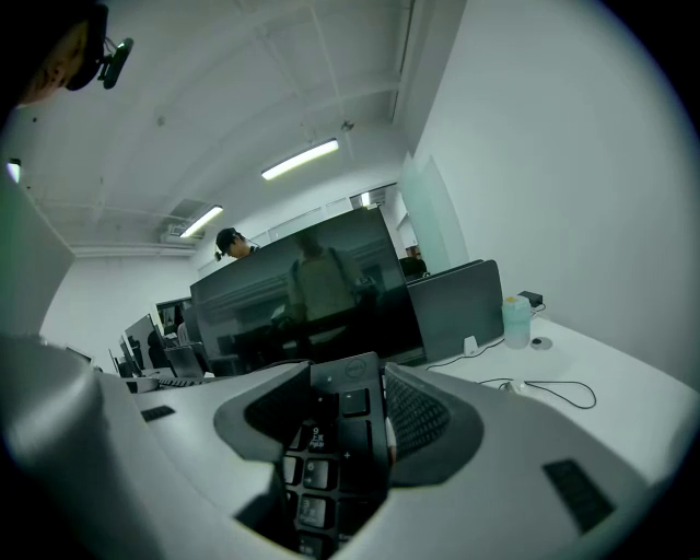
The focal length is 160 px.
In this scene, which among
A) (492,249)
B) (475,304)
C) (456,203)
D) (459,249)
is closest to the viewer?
(475,304)

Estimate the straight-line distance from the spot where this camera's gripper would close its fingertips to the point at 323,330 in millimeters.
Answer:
246

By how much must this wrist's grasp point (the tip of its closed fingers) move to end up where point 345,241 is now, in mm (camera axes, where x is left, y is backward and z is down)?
(-2, -234, -144)

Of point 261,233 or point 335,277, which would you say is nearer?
point 335,277

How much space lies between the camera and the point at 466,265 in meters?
0.411

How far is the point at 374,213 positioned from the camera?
33.2 cm

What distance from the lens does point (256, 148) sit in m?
2.086

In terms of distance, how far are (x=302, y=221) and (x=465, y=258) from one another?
8.603 feet

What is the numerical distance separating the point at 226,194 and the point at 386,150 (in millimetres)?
3371

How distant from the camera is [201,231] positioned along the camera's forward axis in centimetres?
307.8

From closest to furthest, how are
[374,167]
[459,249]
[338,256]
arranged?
[338,256] < [459,249] < [374,167]

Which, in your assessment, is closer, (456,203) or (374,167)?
(456,203)

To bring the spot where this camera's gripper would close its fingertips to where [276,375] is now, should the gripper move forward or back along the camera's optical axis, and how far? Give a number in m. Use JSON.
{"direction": "back", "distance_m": 0.024}

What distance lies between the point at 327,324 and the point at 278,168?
258.6 cm

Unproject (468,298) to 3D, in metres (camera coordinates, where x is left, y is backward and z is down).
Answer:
(-0.320, -0.378, 0.036)

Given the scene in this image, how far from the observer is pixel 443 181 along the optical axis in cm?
162.8

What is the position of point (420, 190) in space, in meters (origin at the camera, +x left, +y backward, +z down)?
(-1.005, -1.985, -1.290)

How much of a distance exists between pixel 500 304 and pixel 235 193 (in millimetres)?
4219

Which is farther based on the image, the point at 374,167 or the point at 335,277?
the point at 374,167

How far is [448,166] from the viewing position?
141.7 cm

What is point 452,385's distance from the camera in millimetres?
65

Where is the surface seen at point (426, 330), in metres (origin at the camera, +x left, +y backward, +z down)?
(-0.209, -0.407, 0.124)

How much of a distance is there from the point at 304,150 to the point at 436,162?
173.4cm

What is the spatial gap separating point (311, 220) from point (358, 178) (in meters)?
1.112

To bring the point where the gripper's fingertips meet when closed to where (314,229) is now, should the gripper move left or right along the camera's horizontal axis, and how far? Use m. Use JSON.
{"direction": "left", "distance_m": 0.066}

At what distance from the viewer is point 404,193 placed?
241.2cm

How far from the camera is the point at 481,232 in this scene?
51.84 inches
